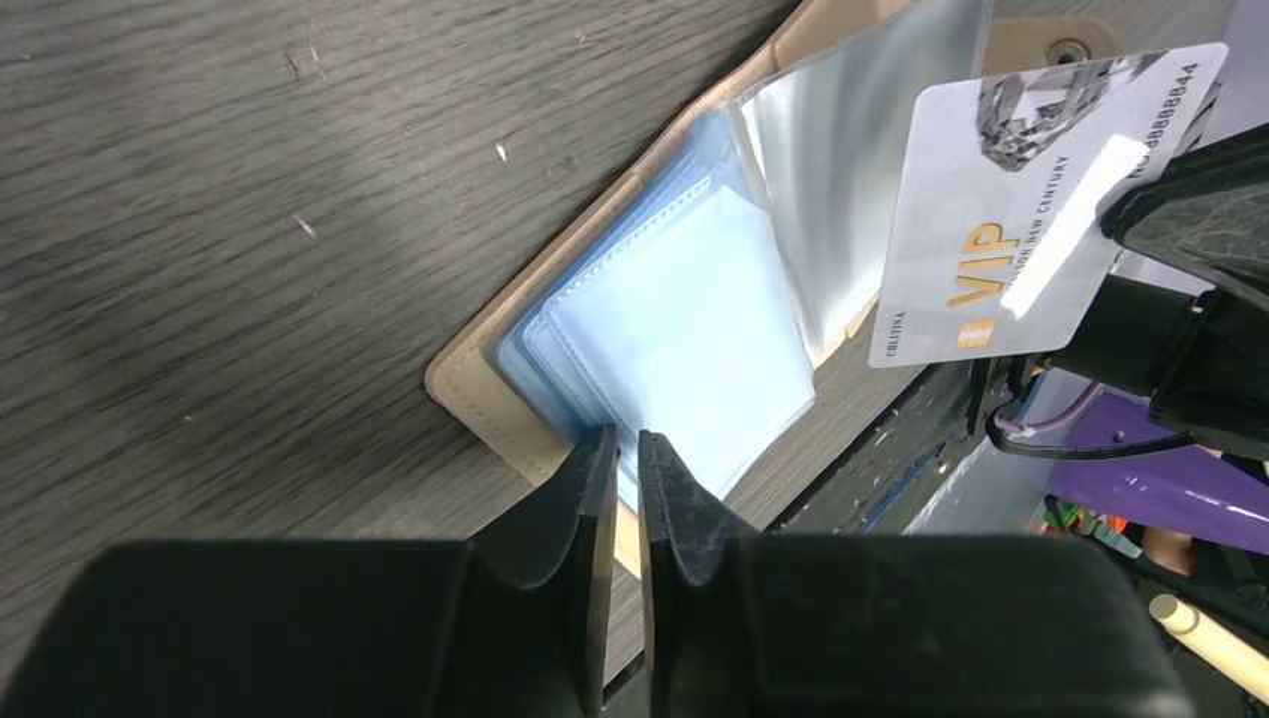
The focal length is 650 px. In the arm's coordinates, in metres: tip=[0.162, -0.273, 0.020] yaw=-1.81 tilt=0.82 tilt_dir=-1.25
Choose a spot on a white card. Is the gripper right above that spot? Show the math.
White card: at (1033, 142)
Going straight down, the gripper lands at: (618, 438)
Error right in the picture ≈ 0.066 m
Error up in the picture ≈ 0.066 m
Picture right, in the arm's axes = (cos(yaw), sin(yaw)) = (cos(-1.81), sin(-1.81)) = (-0.237, -0.972)
Picture up, in the arm's axes = (-sin(yaw), cos(yaw)) = (0.972, -0.237)
Move = error right × picture right + error up × picture up = 0.066 × (-0.237, -0.972) + 0.066 × (0.972, -0.237) = (0.049, -0.080) m
Target = tip + move = (0.162, -0.273) + (0.049, -0.080) = (0.211, -0.353) m
Distance to move = √(0.049² + (-0.080)²) = 0.094 m
Lined up (within 0.02 m)? 0.094 ≥ 0.02, so no
